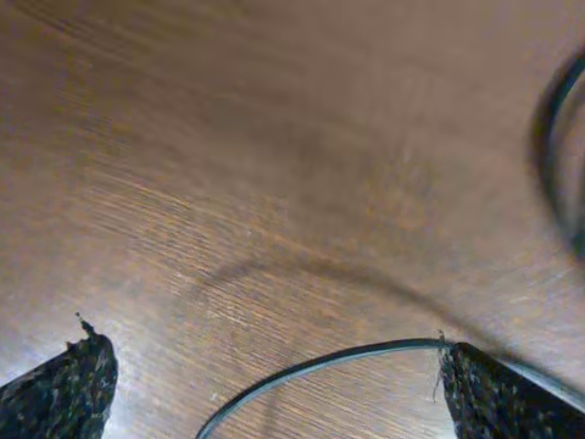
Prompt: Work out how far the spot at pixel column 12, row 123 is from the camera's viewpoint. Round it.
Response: 16 cm

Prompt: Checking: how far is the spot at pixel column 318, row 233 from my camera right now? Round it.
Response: 15 cm

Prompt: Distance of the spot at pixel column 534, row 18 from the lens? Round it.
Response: 14 cm

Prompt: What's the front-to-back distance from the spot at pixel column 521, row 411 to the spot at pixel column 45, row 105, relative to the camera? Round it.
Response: 9 cm

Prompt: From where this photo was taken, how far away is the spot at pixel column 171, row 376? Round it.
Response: 16 cm

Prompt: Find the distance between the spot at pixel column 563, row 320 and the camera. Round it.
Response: 14 cm

